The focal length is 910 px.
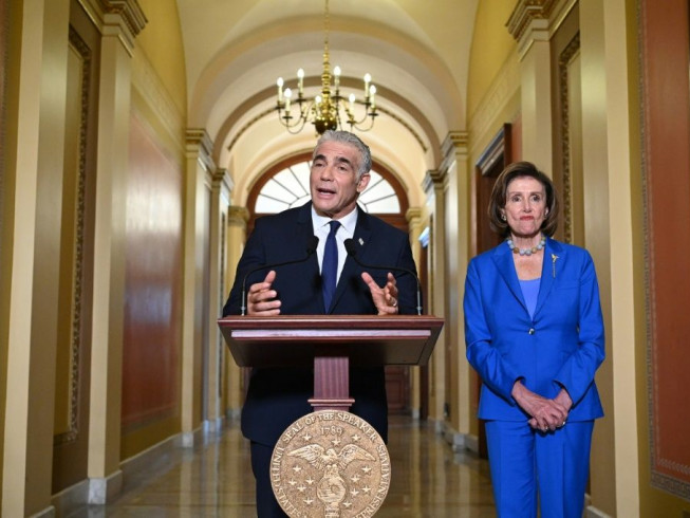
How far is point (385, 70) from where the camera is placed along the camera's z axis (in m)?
12.5

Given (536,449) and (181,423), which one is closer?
(536,449)

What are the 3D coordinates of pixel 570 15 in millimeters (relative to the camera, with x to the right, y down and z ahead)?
(1498, -1621, 6066)

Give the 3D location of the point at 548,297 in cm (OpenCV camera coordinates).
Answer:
(60, 11, 267)

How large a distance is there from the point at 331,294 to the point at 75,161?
4.31 m

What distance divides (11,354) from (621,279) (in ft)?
10.4

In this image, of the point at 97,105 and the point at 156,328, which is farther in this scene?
the point at 156,328

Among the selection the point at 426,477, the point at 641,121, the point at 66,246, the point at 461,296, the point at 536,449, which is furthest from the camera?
the point at 461,296

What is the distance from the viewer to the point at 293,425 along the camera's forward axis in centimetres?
213

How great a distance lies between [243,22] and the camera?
10.7 m

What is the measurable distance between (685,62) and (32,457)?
380 centimetres

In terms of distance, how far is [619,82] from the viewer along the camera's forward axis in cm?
481

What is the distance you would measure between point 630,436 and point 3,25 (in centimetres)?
385

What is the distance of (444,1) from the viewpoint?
10.2m

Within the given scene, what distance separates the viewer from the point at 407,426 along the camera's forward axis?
14.0 m

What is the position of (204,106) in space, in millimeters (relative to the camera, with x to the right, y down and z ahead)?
(-1714, -1862, 11168)

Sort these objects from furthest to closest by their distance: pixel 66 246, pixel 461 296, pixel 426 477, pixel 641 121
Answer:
pixel 461 296 > pixel 426 477 > pixel 66 246 > pixel 641 121

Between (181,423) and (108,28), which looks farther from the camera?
(181,423)

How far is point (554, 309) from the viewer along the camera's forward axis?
266 centimetres

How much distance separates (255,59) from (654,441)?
848cm

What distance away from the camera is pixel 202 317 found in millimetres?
11740

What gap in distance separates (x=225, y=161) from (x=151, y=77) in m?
5.36

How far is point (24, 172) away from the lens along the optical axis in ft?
16.0
